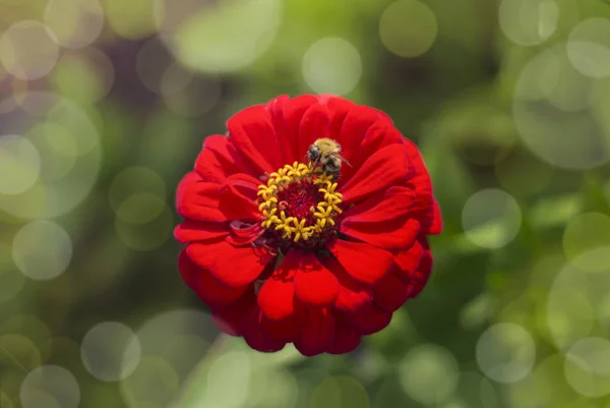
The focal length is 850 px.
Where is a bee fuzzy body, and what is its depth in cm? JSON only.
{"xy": [326, 157], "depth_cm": 24.4}
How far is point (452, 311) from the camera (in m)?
0.311
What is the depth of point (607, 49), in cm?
33.3
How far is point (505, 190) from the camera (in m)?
0.334
